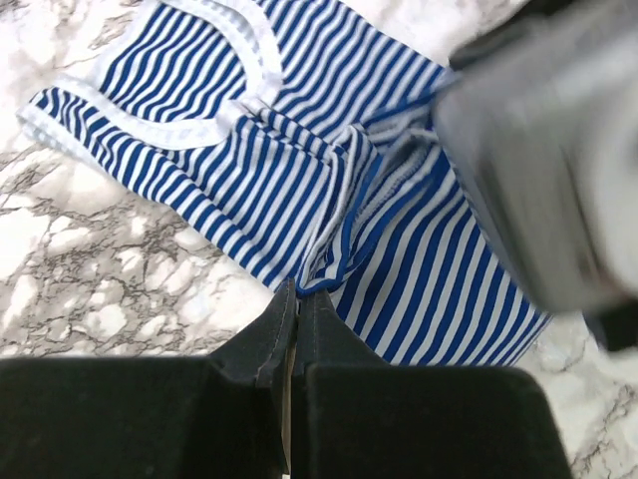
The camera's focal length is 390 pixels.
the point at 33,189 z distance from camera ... 11 inches
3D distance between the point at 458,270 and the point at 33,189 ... 12 inches
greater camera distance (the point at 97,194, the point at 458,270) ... The point at 97,194
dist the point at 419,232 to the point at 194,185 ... 6 inches
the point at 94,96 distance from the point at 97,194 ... 3 inches
